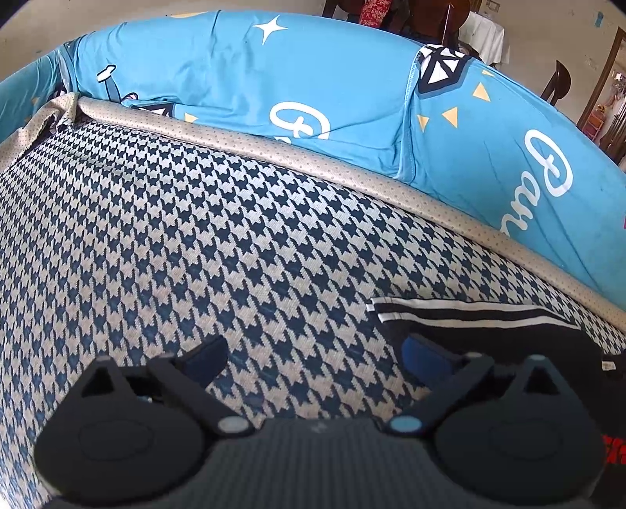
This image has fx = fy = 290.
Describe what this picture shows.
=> A black gripper is held over a dark blue and pale patterned fabric seat, with a striped black cloth on the right, a bright blue printed cover along the back, and dark furniture in the background.
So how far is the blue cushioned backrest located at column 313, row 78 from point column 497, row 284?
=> About 30.0 cm.
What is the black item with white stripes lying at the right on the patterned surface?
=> It is a piece of black cloth with white stripes, possibly a garment.
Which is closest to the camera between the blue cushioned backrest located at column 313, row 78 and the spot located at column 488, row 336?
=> The spot located at column 488, row 336.
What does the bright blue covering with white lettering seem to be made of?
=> It seems to be made of soft fabric.
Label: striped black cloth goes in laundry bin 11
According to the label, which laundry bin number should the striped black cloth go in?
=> It should go in laundry bin 11.
